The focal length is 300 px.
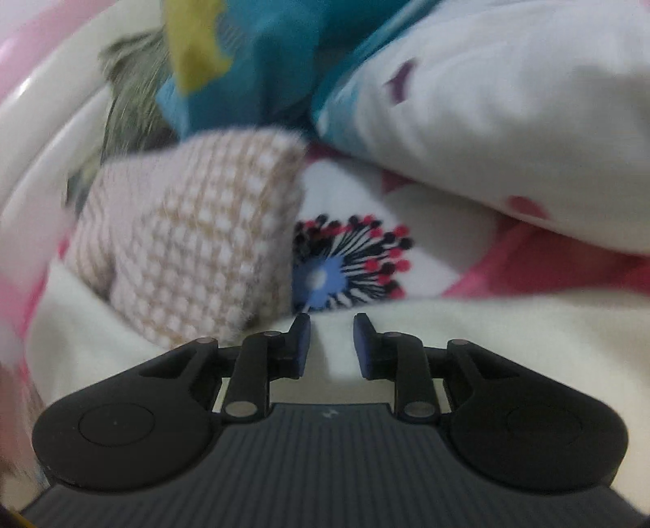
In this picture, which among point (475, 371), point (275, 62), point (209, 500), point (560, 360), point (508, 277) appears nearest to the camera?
point (209, 500)

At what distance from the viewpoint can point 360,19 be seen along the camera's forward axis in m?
0.173

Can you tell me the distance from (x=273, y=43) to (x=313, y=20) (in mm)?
34

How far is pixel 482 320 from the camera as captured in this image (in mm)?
142

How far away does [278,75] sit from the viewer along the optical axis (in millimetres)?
200

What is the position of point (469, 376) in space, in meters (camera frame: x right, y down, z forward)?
(0.036, 0.030, 0.069)

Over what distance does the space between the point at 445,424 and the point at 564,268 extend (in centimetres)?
14.0

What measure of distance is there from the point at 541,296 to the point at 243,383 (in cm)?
15.6

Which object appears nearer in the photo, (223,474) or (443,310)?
(223,474)

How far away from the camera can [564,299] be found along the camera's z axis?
13.2cm

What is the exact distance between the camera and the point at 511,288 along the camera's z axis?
0.491 ft

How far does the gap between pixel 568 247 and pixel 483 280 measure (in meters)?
0.059

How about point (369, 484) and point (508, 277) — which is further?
point (508, 277)

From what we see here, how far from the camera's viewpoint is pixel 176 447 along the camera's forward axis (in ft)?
0.141

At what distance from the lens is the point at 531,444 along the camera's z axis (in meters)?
0.042

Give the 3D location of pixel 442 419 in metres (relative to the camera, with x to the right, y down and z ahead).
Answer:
(0.025, 0.036, 0.059)

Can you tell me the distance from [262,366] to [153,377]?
0.104 ft

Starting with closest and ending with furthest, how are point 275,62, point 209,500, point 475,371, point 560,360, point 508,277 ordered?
1. point 209,500
2. point 475,371
3. point 560,360
4. point 508,277
5. point 275,62

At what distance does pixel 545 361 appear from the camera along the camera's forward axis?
0.119m

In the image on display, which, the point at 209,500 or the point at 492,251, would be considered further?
the point at 492,251

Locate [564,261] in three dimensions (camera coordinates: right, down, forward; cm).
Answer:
(13.6, 0.1, 13.9)

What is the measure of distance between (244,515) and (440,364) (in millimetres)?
72

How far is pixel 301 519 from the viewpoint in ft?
0.108
